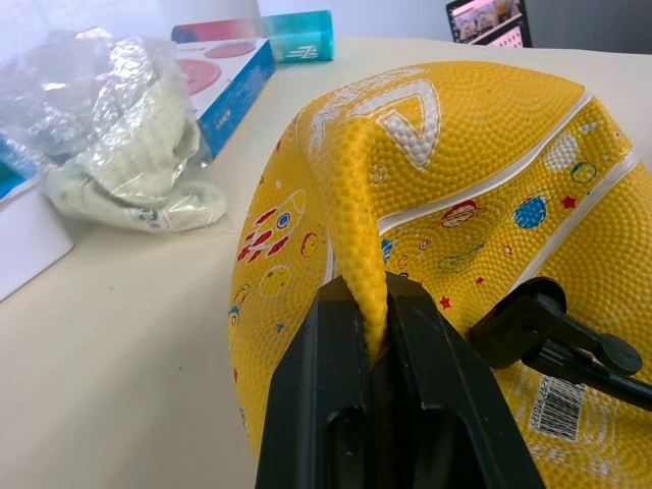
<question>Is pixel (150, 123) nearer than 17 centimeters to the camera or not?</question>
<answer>no</answer>
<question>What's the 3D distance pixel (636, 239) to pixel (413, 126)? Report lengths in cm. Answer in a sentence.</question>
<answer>Measured in 3D, the distance from pixel (636, 239) to pixel (413, 126) is 10.1 centimeters.</answer>
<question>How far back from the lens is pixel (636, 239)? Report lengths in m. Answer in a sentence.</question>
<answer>The estimated depth of pixel (636, 239) from the camera is 0.138 meters.</answer>
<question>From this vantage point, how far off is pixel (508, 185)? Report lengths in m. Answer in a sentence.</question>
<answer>From the viewpoint of this photo, pixel (508, 185) is 0.126 meters away.</answer>
